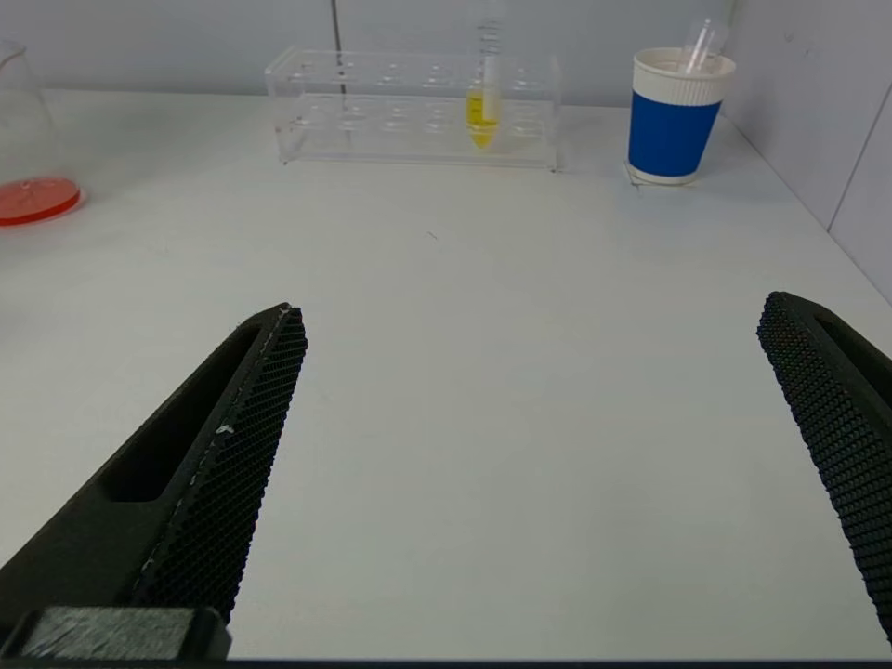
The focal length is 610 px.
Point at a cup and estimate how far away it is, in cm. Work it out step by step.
Pixel: (677, 96)
Edge pixels: (675, 184), (684, 71)
Size in pixels = √((684 − 675)² + (184 − 71)²) = 113 px
Physical size ≈ 9.0 cm
Distance from the camera = focal length × physical size ÷ size in pixels = 610 × 9.0 ÷ 113 = 48.6 cm
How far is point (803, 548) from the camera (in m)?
0.243
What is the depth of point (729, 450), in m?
0.282
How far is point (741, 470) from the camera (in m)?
0.273
